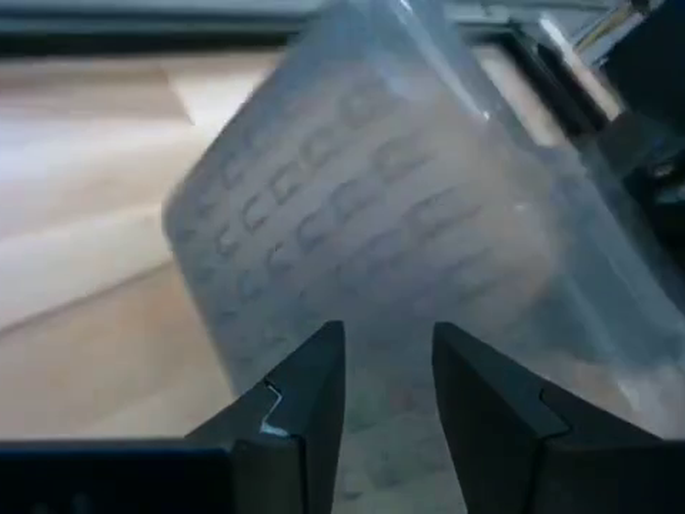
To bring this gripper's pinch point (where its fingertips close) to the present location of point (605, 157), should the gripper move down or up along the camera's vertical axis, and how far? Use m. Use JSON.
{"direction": "up", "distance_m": 0.068}

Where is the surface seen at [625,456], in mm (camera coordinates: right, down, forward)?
(27, 19, 43)

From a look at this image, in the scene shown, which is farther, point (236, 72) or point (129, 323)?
point (236, 72)

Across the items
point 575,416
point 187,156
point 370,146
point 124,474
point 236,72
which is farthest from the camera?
point 236,72

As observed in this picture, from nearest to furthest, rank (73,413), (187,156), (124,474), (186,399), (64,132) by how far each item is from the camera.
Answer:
(124,474) < (73,413) < (186,399) < (64,132) < (187,156)

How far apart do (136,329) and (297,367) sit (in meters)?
0.160

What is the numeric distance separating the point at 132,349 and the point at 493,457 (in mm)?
181

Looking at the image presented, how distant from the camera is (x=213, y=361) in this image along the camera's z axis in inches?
8.75

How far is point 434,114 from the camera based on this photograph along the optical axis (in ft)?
0.454

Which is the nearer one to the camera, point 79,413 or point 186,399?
point 79,413

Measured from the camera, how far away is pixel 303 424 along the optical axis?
61 millimetres

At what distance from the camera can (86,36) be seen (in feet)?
0.880

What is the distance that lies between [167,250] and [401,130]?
0.150 m

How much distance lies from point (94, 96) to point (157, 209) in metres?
0.079

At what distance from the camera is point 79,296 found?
209mm

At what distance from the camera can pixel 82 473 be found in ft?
0.116

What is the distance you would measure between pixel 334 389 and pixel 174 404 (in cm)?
15.1

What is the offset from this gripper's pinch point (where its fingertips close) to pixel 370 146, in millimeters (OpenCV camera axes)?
(-3, -55, 37)

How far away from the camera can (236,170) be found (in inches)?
6.86

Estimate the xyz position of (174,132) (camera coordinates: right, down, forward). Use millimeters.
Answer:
(-100, -74, 276)

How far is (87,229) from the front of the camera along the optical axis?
225mm

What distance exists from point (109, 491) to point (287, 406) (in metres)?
0.032

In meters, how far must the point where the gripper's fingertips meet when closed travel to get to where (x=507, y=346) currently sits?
0.049

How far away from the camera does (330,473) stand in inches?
3.18

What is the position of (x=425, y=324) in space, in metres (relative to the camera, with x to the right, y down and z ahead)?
(0.026, 0.021, 0.145)

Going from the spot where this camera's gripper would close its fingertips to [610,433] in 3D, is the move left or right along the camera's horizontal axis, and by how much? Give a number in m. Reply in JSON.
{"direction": "right", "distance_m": 0.023}

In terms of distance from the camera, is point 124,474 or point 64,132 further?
point 64,132
